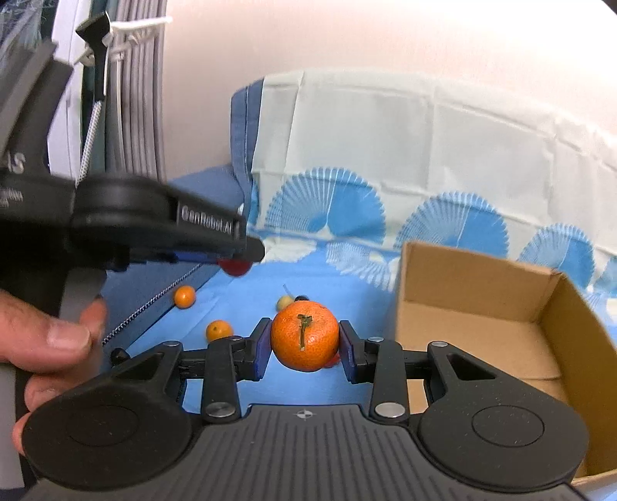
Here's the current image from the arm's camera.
What is the true 3D distance from the mandarin seen at (305, 335) to the curtain seen at (135, 96)? (in cm) Leave out the unit.
101.8
How far is the curtain seen at (135, 96) from where the picture was taken? (in cm) Leave out the unit.
73.0
The mandarin seen at (305, 335) is less than 8.2 centimeters from camera, true?
no
What depth would a depth sensor at the camera report for the surface at (208, 409)? (in cm) Leave out the unit.
5.7
How far do you reckon the surface at (420, 157) is from the surface at (509, 324)? (in cm) Leave out the unit.
38.1
Which has more distance from the camera: the surface at (420, 157) or the surface at (176, 118)?
surface at (176, 118)
i need the depth for the surface at (530, 235)
(in cm) Leave out the unit.
51.8
Compute the depth of the surface at (125, 69) in camera coordinates. (in cm) Leave out the unit.
64.4
